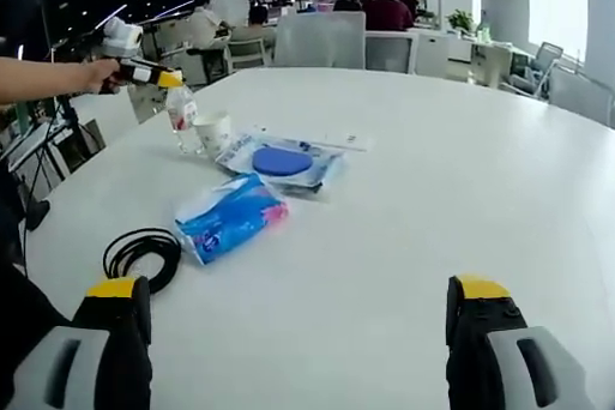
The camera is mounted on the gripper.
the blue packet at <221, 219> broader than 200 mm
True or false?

false

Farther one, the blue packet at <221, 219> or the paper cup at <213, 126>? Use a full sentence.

Seen from the camera, of the blue packet at <221, 219> and the paper cup at <213, 126> the further one is the paper cup.

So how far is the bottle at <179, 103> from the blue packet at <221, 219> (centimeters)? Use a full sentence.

The distance of the bottle at <179, 103> from the blue packet at <221, 219> is about 27 cm.

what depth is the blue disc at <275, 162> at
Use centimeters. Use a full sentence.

The camera sees the blue disc at <275, 162> at a depth of 44 cm.

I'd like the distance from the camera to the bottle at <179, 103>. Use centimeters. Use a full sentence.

In this image, the depth of the bottle at <179, 103> is roughly 45 cm.

